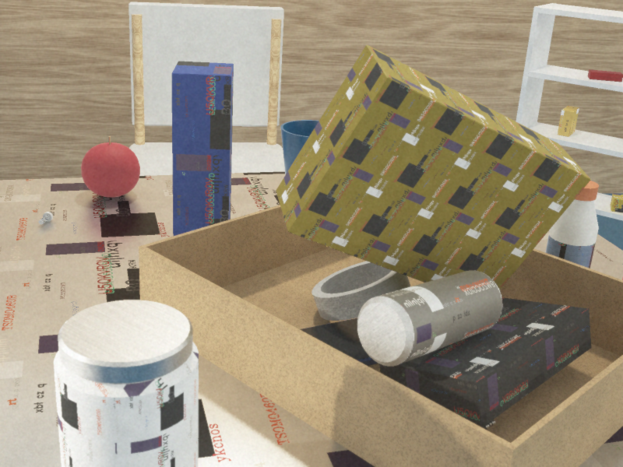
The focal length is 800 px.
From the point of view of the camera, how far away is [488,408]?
1.964ft

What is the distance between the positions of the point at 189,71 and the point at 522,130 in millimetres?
366

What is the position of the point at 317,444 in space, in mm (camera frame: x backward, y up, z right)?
(-608, -161, 4)

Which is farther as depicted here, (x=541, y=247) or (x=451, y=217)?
(x=541, y=247)

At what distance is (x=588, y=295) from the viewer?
2.496 feet

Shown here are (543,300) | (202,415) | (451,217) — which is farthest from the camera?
(543,300)

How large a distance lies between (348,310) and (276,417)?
145mm

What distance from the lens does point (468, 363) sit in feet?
2.04

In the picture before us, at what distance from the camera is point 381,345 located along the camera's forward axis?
0.59 meters

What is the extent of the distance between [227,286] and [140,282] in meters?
0.11

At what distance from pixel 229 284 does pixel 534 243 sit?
1.039 feet

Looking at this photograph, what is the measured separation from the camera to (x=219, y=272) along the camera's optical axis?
82.7cm

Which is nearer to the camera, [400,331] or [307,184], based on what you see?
[400,331]

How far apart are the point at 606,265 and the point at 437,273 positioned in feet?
1.11

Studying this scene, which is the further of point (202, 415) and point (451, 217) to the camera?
point (451, 217)

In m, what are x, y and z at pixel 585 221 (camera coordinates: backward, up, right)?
(-0.779, 0.012, 0.267)

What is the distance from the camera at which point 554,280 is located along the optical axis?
0.78m

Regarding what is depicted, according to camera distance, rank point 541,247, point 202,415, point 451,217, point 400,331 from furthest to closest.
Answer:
point 541,247, point 451,217, point 202,415, point 400,331

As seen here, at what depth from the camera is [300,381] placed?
625 mm

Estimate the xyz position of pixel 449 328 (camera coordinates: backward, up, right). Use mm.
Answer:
(-612, -73, 106)

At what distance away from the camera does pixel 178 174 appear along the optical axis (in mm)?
892

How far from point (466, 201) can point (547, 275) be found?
0.546 ft

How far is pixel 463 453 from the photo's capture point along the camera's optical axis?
0.52 meters
